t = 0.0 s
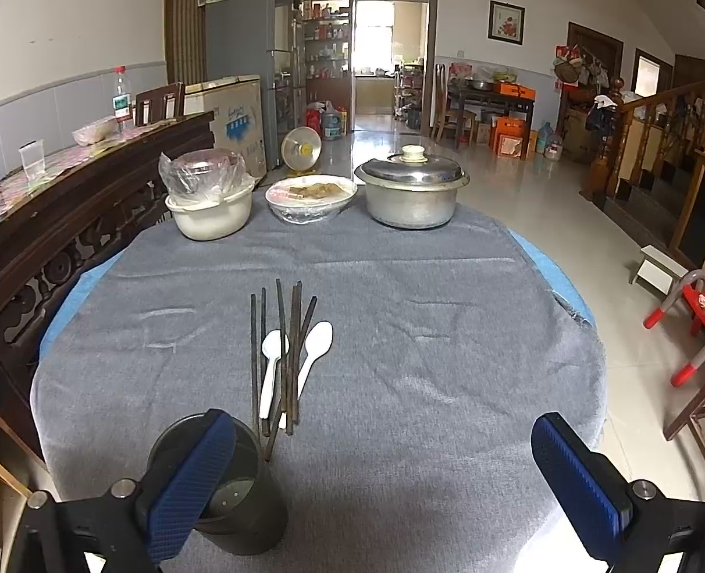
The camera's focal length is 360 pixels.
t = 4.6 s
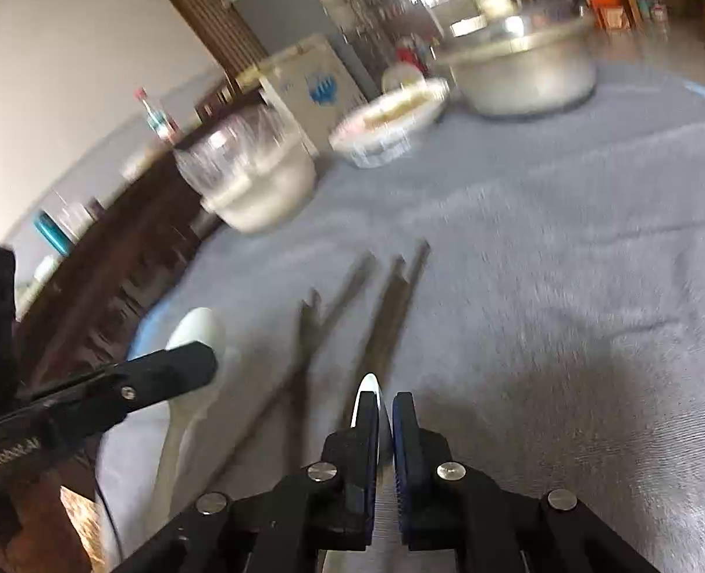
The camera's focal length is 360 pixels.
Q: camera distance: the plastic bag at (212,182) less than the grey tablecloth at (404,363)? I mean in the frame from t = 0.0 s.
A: no
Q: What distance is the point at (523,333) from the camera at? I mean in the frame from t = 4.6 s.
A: 0.171 m, roughly.
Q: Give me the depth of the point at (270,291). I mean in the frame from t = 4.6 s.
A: That's 0.355 m.
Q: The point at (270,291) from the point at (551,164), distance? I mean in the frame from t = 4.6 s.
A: I'd say 0.287 m.
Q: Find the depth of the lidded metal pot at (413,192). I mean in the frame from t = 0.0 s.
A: Looks like 0.596 m.
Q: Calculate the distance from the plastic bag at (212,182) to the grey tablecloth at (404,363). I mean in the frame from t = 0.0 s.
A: About 0.456 m, straight-line.
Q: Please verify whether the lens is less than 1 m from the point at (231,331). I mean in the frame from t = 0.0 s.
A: yes
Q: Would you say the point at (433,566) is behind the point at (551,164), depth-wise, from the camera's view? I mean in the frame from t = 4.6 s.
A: no
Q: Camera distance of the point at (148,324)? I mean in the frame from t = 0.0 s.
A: I'd estimate 0.446 m.
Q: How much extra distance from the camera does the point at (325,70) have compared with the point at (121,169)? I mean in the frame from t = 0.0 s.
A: That's about 3.434 m.
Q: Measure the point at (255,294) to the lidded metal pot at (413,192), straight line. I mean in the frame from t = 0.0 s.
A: roughly 0.313 m
